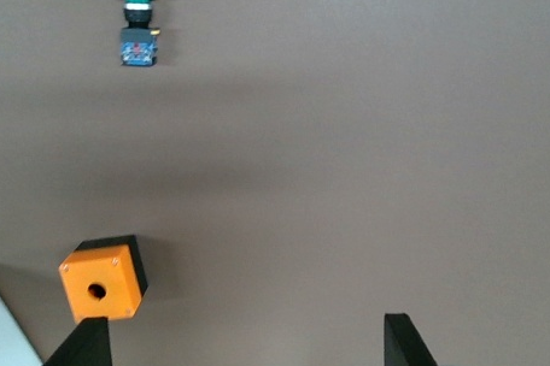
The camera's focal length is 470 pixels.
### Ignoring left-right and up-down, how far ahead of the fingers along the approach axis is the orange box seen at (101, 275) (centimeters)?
36.6 centimeters

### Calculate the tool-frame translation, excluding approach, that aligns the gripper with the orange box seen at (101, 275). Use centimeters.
left by 19.0 centimeters / down by 12.5 centimeters

